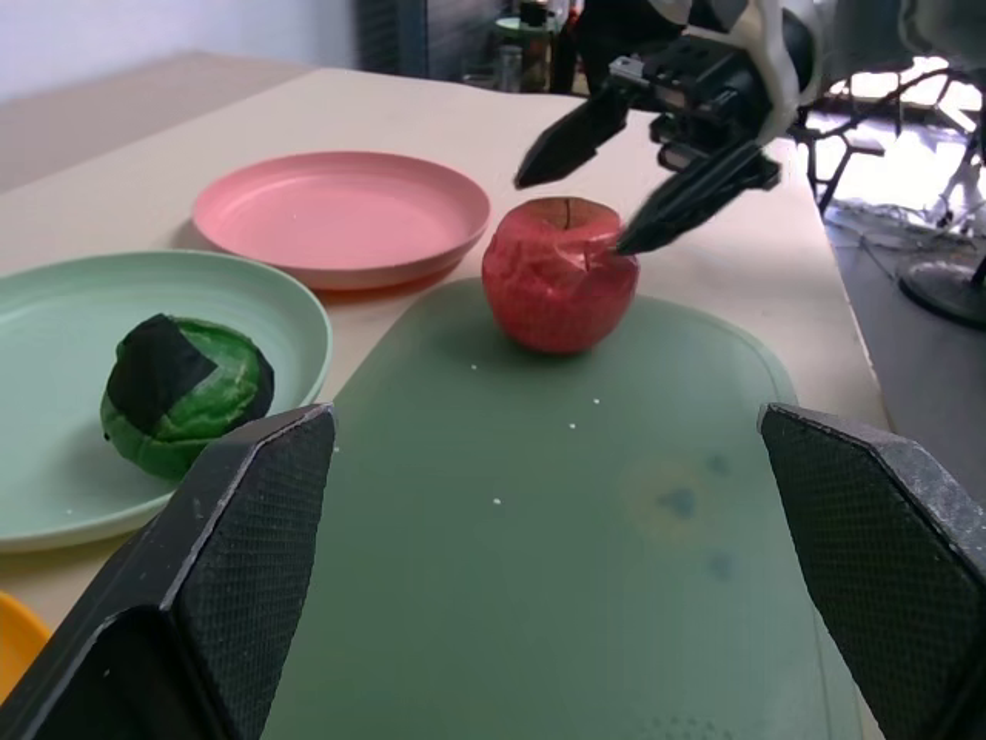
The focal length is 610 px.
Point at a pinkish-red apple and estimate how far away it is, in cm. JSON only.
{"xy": [560, 289], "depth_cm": 27.4}
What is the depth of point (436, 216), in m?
0.437
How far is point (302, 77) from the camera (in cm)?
77.3
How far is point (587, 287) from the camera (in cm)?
27.4
